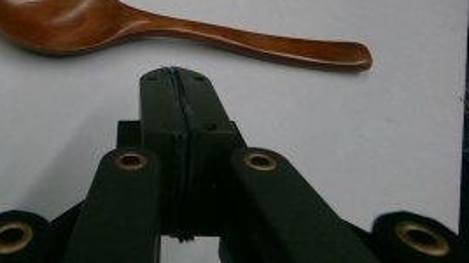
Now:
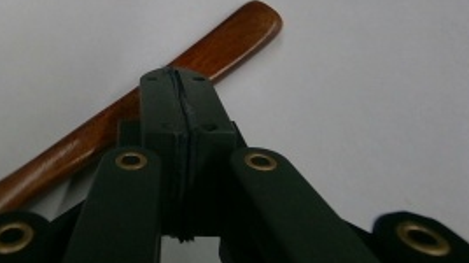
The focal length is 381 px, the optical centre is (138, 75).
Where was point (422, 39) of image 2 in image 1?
out of view
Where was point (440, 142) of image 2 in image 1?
[383, 39]
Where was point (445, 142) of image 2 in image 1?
[386, 39]
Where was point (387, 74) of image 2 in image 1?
[361, 4]
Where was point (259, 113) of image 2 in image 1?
[283, 0]
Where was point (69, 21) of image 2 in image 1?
out of view
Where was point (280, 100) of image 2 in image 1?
out of view
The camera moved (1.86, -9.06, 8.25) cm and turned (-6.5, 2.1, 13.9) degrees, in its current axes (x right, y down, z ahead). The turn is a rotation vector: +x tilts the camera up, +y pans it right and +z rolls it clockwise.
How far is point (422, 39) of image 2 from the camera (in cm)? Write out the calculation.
Match in image 1: out of view, so can't triangulate
Estimated depth ≈ 13.2 cm
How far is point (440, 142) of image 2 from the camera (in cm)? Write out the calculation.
Match in image 1: (383, 39)
Lens distortion: small
With the camera's turn undone = (383, 39) rotated by (6.5, -2.1, -13.9) degrees = (349, -60)
Parallax in y = -60 - 142 = -202 px
Pixels from centre = -60 - 75 = -135 px
Depth = (focal length × move down - pixels from centre × move ahead) / parallax = (381 × (-9.06) - (-135) × 8.25) / (-202) = (-3451.86 - (-1113.75)) / (-202) = -2338.11 / (-202) = 11.6 cm
